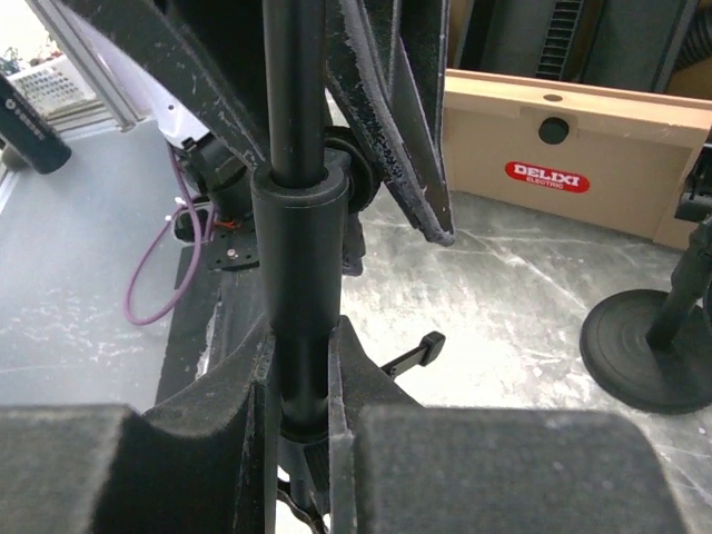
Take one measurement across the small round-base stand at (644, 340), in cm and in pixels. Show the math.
True size ~ 10.6 cm
Opposite edges: (617, 295), (687, 411)
Apparent size = sqrt((687 - 617)**2 + (411 - 295)**2) = 135 px
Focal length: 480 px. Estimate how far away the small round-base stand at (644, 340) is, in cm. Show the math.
Depth = focal length * true size / apparent size = 480 * 10.6 / 135 = 37.7 cm
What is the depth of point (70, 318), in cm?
61.6
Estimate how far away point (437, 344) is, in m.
0.23
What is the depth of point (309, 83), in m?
0.08
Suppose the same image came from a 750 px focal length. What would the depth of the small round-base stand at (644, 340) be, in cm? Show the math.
Depth = focal length * true size / apparent size = 750 * 10.6 / 135 = 58.9 cm
